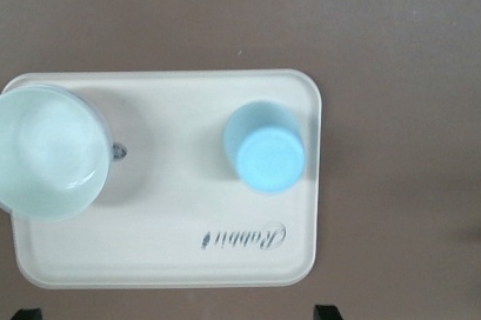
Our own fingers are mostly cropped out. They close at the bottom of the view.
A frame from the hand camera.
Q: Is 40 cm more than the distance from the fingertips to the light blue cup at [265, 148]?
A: Yes.
